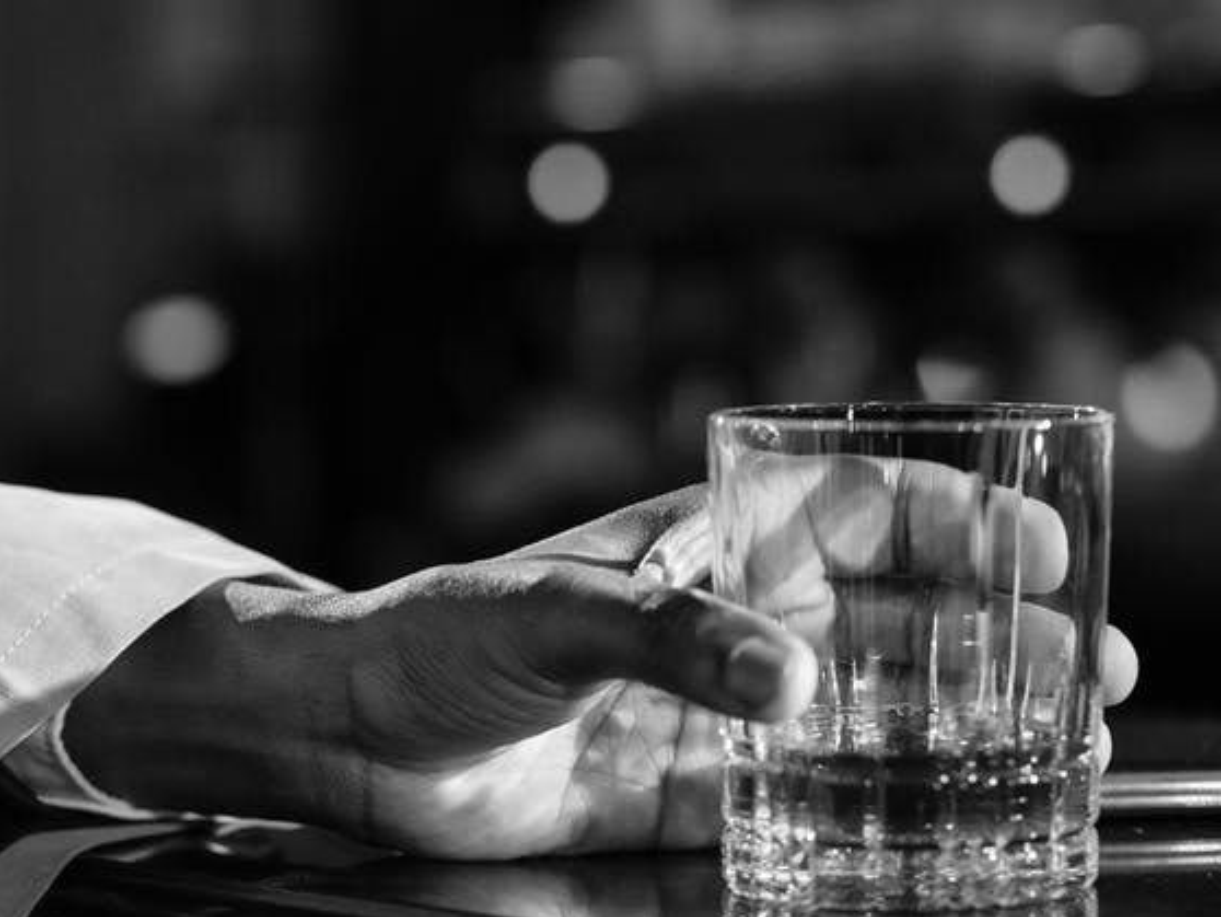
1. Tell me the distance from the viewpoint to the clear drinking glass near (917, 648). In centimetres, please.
77.4 centimetres
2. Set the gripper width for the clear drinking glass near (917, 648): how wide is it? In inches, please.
2.9 inches
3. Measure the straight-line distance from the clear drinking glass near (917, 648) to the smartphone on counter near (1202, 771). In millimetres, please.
121 millimetres
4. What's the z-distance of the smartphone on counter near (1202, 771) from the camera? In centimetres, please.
86.7 centimetres
